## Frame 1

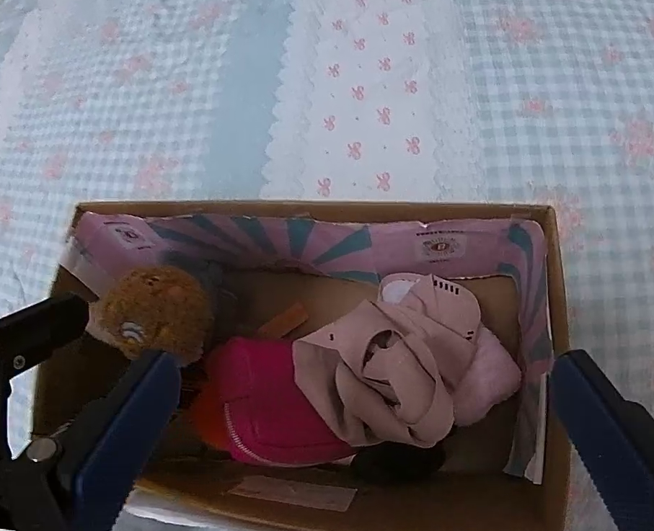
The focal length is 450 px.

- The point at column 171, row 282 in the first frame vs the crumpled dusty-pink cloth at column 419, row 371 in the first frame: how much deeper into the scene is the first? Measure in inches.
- 1.3 in
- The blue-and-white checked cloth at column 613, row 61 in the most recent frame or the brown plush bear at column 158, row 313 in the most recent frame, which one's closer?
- the brown plush bear
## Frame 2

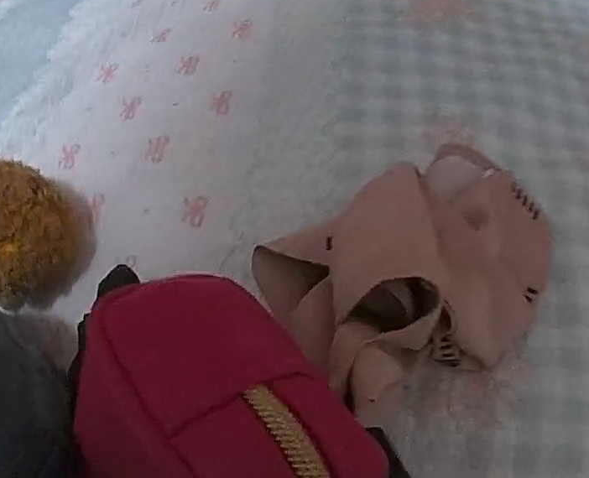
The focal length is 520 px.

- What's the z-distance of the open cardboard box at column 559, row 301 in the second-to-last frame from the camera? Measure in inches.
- 7.3 in
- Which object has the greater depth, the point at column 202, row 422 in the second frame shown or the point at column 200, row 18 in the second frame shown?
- the point at column 200, row 18 in the second frame shown
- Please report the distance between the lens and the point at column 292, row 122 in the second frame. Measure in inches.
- 9.1 in
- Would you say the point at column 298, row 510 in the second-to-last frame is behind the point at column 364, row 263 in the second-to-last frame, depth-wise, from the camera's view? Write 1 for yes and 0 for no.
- 0
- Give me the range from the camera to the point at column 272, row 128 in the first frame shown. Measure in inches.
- 14.6 in
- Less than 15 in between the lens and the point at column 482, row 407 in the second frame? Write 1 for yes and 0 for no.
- 1
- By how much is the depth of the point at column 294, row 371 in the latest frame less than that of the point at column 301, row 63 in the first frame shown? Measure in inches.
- 11.4 in
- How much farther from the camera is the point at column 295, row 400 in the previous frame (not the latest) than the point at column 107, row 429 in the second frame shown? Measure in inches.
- 5.1 in
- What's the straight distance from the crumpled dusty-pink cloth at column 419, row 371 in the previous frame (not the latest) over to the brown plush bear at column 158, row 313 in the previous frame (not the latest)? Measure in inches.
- 5.5 in
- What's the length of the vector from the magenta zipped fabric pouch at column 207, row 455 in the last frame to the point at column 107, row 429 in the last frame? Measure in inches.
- 1.0 in
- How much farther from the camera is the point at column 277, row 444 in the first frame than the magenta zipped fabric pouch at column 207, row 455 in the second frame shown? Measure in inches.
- 5.3 in
